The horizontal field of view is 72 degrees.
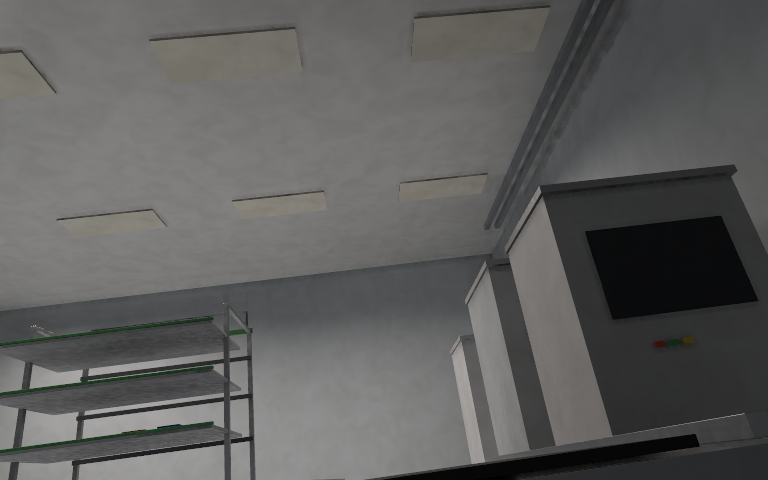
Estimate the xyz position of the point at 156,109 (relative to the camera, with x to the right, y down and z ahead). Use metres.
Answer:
(-2.408, -1.381, 5.564)

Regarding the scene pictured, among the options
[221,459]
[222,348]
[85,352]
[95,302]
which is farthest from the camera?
[95,302]

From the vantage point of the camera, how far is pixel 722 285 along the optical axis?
9.646ft

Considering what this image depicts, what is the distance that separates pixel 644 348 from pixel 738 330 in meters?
0.543

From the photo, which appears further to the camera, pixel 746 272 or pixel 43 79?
pixel 43 79

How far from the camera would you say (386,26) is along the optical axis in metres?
4.950

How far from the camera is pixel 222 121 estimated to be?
5.882m

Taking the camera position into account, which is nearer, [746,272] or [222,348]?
[746,272]

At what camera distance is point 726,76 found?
386.4 centimetres

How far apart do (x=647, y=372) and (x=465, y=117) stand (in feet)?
14.066

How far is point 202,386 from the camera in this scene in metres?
3.733

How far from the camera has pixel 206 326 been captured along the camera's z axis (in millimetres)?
3528

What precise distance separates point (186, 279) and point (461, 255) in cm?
534.7

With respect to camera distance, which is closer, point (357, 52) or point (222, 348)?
point (222, 348)

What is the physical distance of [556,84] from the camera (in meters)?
6.068

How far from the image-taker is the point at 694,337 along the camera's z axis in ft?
9.276

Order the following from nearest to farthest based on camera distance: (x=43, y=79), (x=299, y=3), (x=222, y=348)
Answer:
(x=222, y=348) < (x=299, y=3) < (x=43, y=79)

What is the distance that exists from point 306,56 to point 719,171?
3.689m

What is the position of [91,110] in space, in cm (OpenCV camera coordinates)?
(-303.1, -134.2, 544.9)

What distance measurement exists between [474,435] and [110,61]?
17.830ft

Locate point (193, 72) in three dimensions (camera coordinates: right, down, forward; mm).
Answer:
(-1849, -1625, 5102)

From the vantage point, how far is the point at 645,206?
3153mm

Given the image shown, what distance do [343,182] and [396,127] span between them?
136.6 cm
